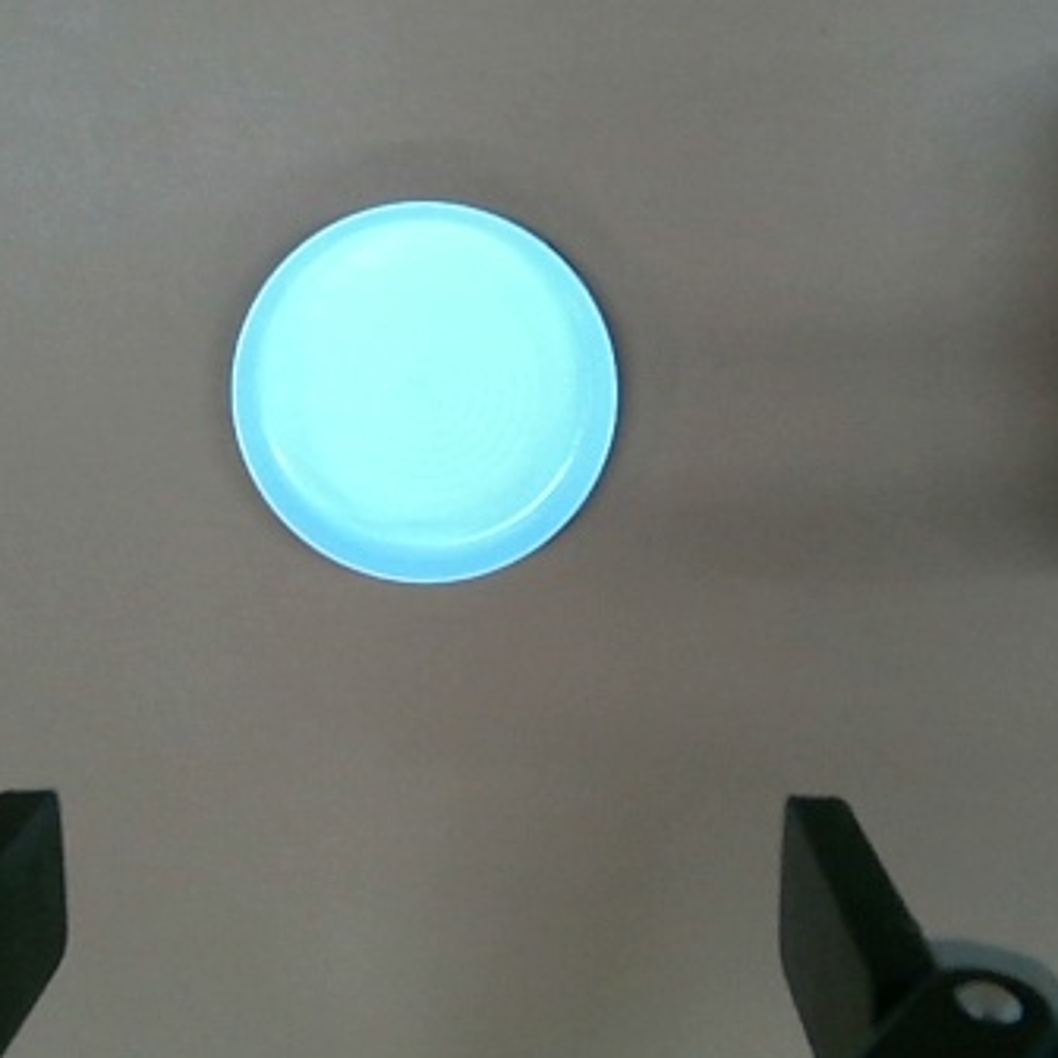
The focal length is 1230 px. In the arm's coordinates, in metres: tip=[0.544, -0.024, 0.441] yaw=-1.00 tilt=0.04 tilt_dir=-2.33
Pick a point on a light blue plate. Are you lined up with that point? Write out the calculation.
Light blue plate: at (429, 388)
Going straight down, the gripper lands at: (470, 420)
Offset right in the picture ~ -0.020 m
Offset up in the picture ~ 0.015 m
Picture right, in the arm's axes = (cos(yaw), sin(yaw)) = (cos(-1.00), sin(-1.00)) = (0.540, -0.841)
Picture up, in the arm's axes = (-sin(yaw), cos(yaw)) = (0.841, 0.540)
Move = offset right * picture right + offset up * picture up = -0.020 * (0.540, -0.841) + 0.015 * (0.841, 0.540) = (0.002, 0.025) m
Goal = tip + move = (0.544, -0.024) + (0.002, 0.025) = (0.546, 0.001) m
Length of the move = sqrt(0.002**2 + 0.025**2) = 0.025 m
Lined up (within 0.02 m)? 0.025 >= 0.02, so no
